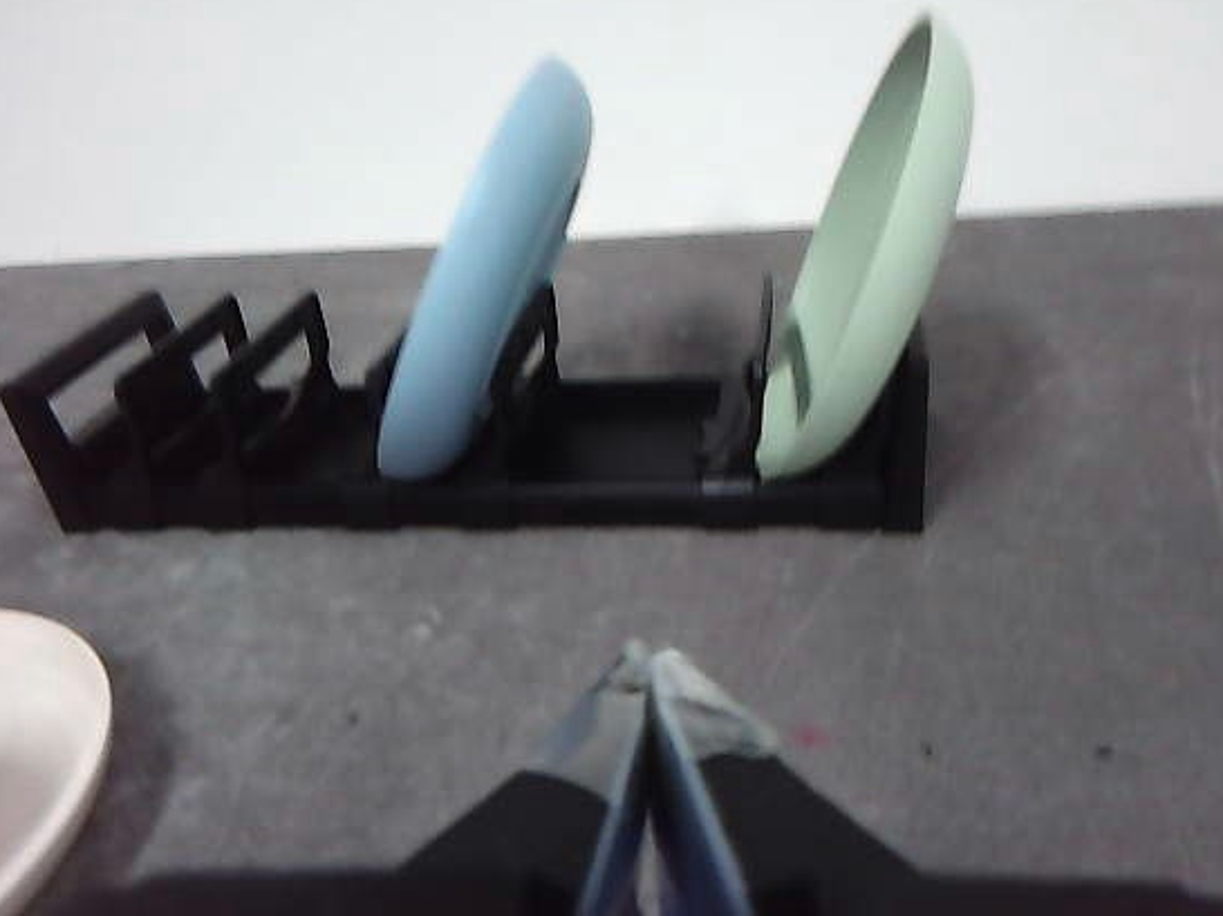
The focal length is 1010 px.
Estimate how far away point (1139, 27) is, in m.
0.67
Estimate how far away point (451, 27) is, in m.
0.72
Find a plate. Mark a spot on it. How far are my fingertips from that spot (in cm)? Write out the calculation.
Where the fingertips would meet: at (651, 677), depth ~ 13.4 cm
Plate: at (874, 249), depth ~ 33.6 cm
Ahead = object depth - fingertip depth = 33.6 - 13.4 = 20.2 cm
Right of the fingertips ~ 7.4 cm
Down from the fingertips ~ -10.3 cm
Total distance = sqrt(ahead**2 + right**2 + down**2) = sqrt(20.2**2 + 7.4**2 + (-10.3)**2) = 23.9 cm
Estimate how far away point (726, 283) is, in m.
0.68
